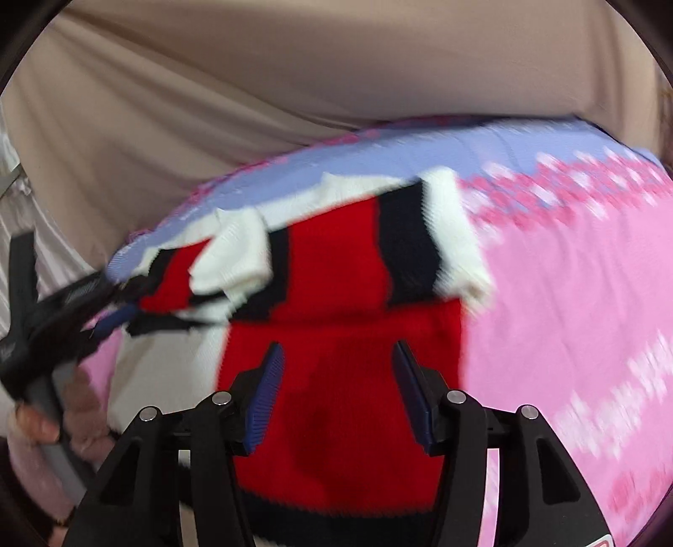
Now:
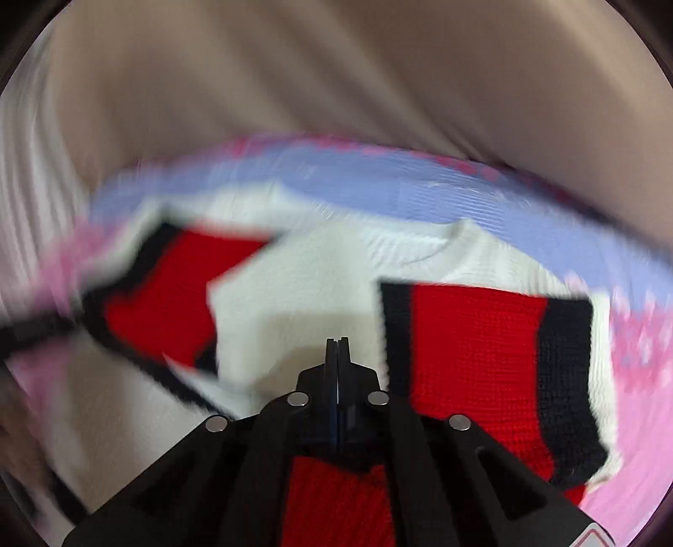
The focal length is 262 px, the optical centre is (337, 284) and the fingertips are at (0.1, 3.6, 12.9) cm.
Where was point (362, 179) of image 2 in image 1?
[271, 181]
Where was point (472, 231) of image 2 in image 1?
[326, 180]
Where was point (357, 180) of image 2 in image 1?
[267, 184]
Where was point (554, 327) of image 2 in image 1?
[387, 209]
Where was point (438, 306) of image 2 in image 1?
[302, 230]
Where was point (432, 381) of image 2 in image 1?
[306, 275]
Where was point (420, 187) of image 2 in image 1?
[308, 168]
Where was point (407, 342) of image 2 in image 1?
[285, 255]
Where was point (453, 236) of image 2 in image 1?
[318, 188]
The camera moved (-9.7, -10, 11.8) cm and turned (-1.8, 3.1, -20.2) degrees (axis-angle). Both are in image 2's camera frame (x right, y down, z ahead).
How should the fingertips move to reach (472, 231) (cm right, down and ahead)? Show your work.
Match in image 1: (326, 180)
Lens distortion: too large to triangulate
Depth by eye ≈ 20.8 cm
Right of the camera ≈ 12.1 cm
Down from the camera ≈ -4.7 cm
Offset = (right, down, depth) - fingertips = (12.1, -4.7, 20.8) - (0.1, 3.6, 12.9) = (12.0, -8.3, 7.9) cm
Is that point where the fingertips would close? no
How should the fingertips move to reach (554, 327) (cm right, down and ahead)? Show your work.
Match in image 1: (387, 209)
Lens distortion: too large to triangulate
Depth by eye ≈ 14.1 cm
Right of the camera ≈ 16.1 cm
Down from the camera ≈ 3.2 cm
Offset = (right, down, depth) - fingertips = (16.1, 3.2, 14.1) - (0.1, 3.6, 12.9) = (16.0, -0.4, 1.2) cm
Is that point where the fingertips would close? no
